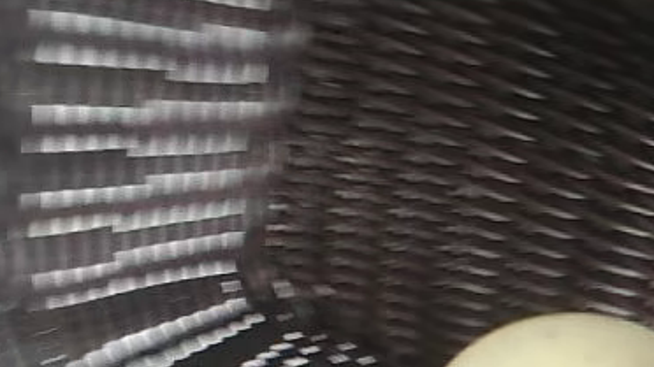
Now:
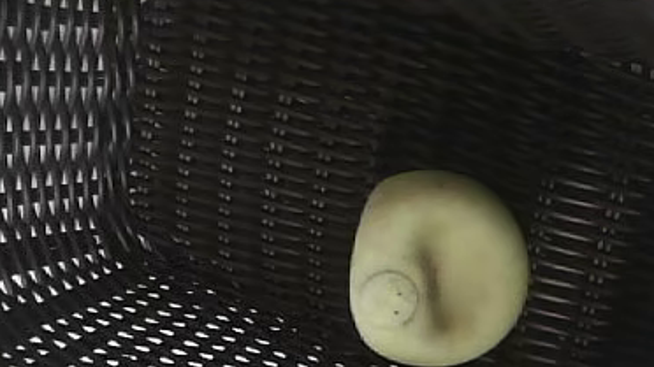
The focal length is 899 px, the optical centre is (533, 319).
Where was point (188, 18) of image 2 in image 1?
[365, 20]
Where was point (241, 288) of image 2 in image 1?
[401, 364]
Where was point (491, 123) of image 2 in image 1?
out of view
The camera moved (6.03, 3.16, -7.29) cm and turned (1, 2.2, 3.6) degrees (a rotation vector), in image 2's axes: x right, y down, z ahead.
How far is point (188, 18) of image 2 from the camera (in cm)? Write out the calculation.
Match in image 1: (365, 20)
Lens distortion: small
Corrected for the turn = (365, 20) rotated by (-1, -2.2, -3.6) degrees = (312, 47)
Shift in x = 312 - 188 = 124 px
Pixels from centre = 312 - 533 = -221 px
Depth = (focal length * move right - pixels from centre * move ahead) / shift = (899 * 6.03 - (-221) * (-7.29)) / 124 = (5420.97 - 1611.09) / 124 = 3809.88 / 124 = 30.7 cm
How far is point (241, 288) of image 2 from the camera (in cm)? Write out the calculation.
Match in image 1: (401, 364)
Lens distortion: small
Corrected for the turn = (401, 364) rotated by (-1, -2.2, -3.6) degrees = (369, 389)
Shift in x = 369 - 241 = 128 px
Pixels from centre = 369 - 533 = -164 px
Depth = (focal length * move right - pixels from centre * move ahead) / shift = (899 * 6.03 - (-164) * (-7.29)) / 128 = (5420.97 - 1195.56) / 128 = 4225.41 / 128 = 33.0 cm
